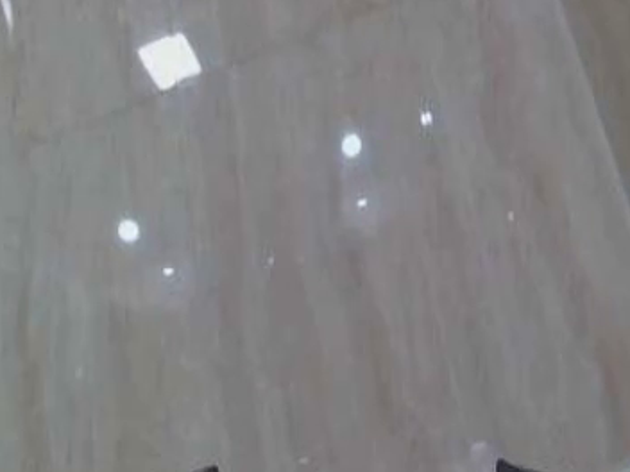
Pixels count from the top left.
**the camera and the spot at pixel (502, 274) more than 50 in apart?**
no

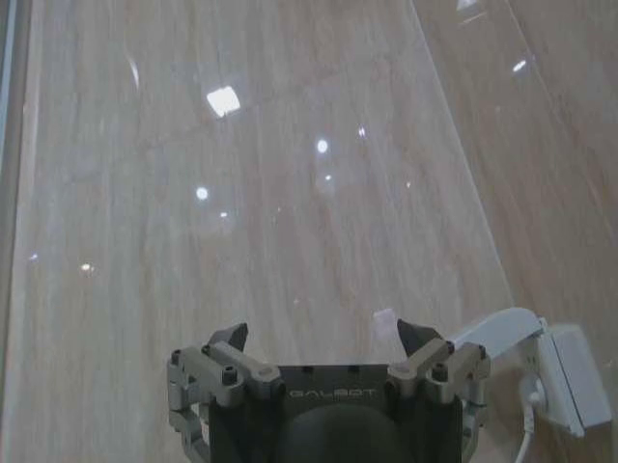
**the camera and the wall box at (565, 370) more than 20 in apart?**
no

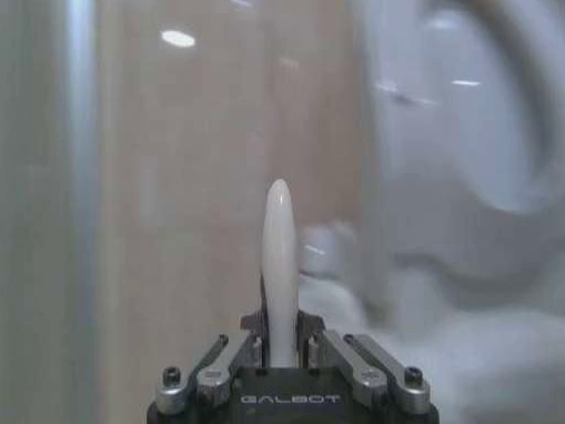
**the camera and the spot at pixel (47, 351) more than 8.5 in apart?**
yes

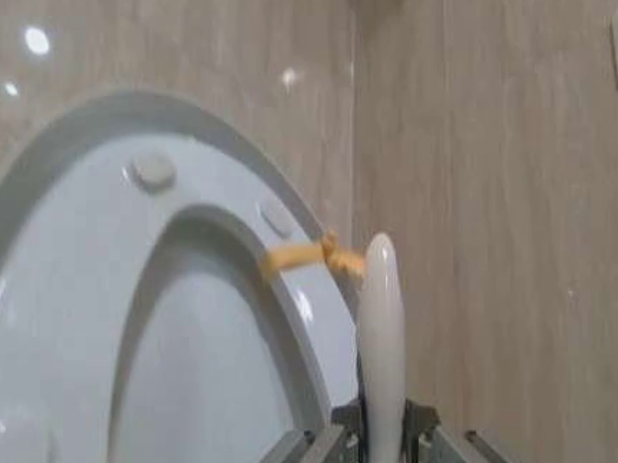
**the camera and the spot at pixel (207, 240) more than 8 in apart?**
yes

